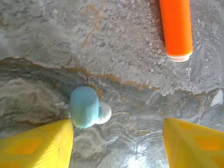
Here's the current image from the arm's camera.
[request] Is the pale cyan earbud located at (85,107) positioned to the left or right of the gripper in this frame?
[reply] left
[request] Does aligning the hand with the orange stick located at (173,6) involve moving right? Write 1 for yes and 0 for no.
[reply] 1
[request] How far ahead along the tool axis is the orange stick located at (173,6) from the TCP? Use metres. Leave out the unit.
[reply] 0.029
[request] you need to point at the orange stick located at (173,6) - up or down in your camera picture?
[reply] up
